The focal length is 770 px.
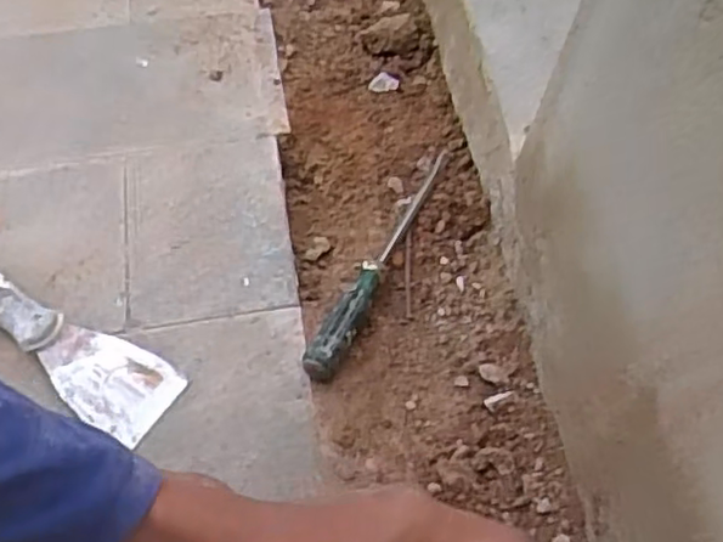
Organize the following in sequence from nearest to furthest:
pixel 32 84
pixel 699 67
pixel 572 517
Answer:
1. pixel 699 67
2. pixel 572 517
3. pixel 32 84

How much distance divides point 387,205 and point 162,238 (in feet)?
0.535

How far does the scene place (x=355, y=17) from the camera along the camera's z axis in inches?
27.45

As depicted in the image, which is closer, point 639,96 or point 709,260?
point 709,260

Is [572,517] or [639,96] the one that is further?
[572,517]

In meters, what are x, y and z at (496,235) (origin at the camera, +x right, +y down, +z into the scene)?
(0.096, -0.026, 0.551)

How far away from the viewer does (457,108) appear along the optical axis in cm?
62.4

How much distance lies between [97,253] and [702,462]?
0.403 meters

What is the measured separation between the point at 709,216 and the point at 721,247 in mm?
13

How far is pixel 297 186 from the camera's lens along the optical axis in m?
0.604

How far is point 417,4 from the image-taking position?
68.1 centimetres

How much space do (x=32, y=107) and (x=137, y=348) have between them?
0.247 metres

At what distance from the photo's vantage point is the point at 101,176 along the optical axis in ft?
1.882

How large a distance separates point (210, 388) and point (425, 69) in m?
0.330

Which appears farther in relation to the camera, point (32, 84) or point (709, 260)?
point (32, 84)

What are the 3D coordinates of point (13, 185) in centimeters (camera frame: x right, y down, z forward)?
(-25.5, -6.3, 57.2)

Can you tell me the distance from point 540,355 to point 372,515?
21.7 centimetres

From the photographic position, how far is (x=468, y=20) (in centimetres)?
57.6

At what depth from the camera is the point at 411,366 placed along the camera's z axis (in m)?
0.505

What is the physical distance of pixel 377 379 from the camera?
1.635 feet

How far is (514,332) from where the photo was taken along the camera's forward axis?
1.691ft

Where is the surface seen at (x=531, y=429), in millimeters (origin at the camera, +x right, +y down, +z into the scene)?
(105, 98, 475)

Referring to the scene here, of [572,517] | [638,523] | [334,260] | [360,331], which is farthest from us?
[334,260]
